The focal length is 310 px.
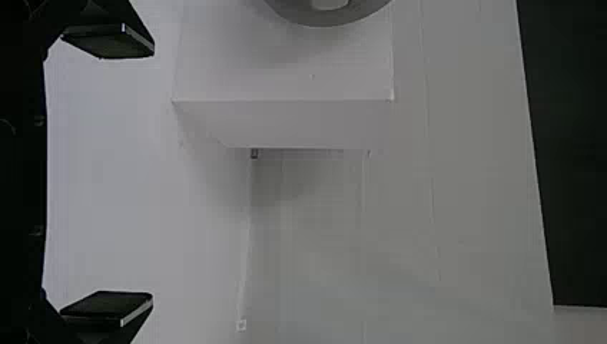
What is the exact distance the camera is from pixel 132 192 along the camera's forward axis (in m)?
0.46

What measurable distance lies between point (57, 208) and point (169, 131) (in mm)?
251

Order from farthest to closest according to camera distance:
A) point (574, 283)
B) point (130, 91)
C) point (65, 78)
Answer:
point (574, 283), point (130, 91), point (65, 78)

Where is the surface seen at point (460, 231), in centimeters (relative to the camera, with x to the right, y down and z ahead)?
(50.3, 18.3, 99.8)

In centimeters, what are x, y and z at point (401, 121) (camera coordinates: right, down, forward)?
(34.2, -19.0, 109.4)

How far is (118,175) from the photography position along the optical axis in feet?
1.42

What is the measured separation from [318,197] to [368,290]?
338mm

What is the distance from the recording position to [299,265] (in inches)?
39.67

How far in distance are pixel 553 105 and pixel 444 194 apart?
0.56 m

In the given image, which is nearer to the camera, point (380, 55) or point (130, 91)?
point (130, 91)

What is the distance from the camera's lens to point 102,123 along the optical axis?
1.317ft

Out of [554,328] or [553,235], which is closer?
[554,328]

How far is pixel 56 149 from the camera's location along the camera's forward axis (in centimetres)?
33.8

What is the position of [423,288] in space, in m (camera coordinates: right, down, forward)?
(0.371, 0.358, 0.967)

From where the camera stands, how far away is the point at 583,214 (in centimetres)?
103.6

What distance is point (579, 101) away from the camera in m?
1.12

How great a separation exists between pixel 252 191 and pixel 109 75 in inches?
27.27

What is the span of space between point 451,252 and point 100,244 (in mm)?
953

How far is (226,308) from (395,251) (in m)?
0.55

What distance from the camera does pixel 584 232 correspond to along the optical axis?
3.359 ft

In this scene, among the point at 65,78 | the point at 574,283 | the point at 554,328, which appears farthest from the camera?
the point at 574,283

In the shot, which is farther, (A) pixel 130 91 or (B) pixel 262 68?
(B) pixel 262 68

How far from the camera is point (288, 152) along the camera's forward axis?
109.6 cm
